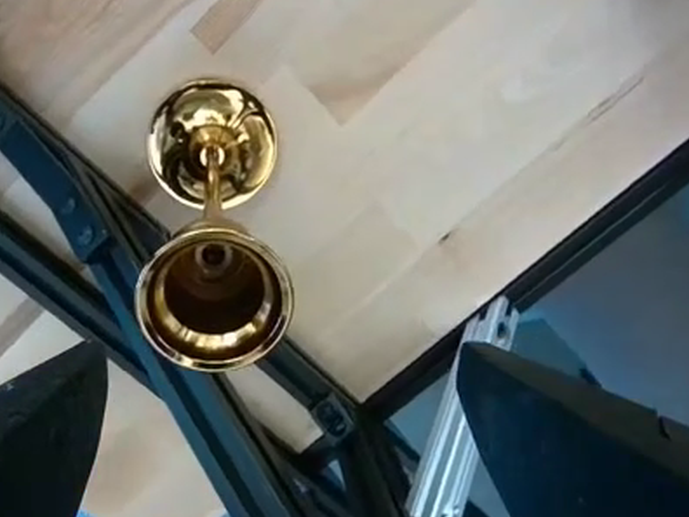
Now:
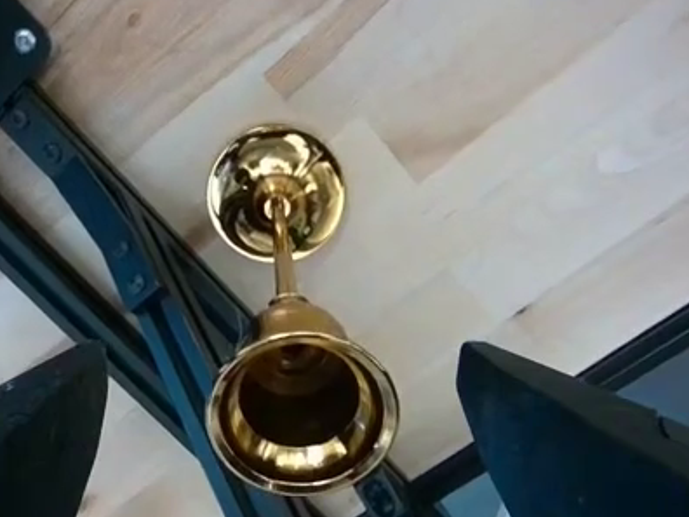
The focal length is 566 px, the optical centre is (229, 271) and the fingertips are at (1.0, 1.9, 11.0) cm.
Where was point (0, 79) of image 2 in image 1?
out of view
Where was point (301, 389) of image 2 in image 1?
[222, 294]
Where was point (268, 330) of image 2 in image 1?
[185, 231]
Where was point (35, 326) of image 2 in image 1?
out of view
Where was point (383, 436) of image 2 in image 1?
[283, 311]
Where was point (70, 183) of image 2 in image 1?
[15, 148]
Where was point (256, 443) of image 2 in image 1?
[179, 329]
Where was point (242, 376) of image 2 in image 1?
[167, 272]
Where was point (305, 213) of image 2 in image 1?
[238, 160]
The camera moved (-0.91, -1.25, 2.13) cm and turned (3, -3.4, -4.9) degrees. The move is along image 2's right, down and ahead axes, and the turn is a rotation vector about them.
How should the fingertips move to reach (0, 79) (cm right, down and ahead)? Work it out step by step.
Same point in image 1: out of view, so can't triangulate
Depth by eye ≈ 24.2 cm
Right of the camera = (x - centre x) · depth / focal length = (0 - 229) · 24.2 / 566 = -9.8 cm
Down from the camera = (y - centre y) · depth / focal length = (79 - 271) · 24.2 / 566 = -8.2 cm
Offset = (right, down, depth) - fingertips = (-9.8, -8.2, 24.2) - (1.0, 1.9, 11.0) = (-10.8, -10.1, 13.2) cm
Between the fingers? no
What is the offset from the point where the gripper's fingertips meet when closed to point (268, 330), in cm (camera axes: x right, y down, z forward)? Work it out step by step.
Same point in image 1: (185, 231)
Lens distortion: small
With the camera's turn undone = (185, 231) rotated by (-3, 3.4, 4.9) degrees = (221, 259)
Parallax in y = 259 - 330 = -71 px
Pixels from centre = 259 - 271 = -12 px
Depth = (focal length · move down - pixels from centre · move ahead) / parallax = (566 · (-1.25) - (-12) · 2.13) / (-71) = (-707.5 - (-25.56)) / (-71) = -681.94 / (-71) = 9.6 cm
Right of the camera = (x - centre x) · depth / focal length = (268 - 229) · 9.6 / 566 = 0.7 cm
Down from the camera = (y - centre y) · depth / focal length = (330 - 271) · 9.6 / 566 = 1.0 cm
Offset = (right, down, depth) - fingertips = (0.7, 1.0, 9.6) - (1.0, 1.9, 11.0) = (-0.3, -0.9, -1.4) cm
Between the fingers? maybe
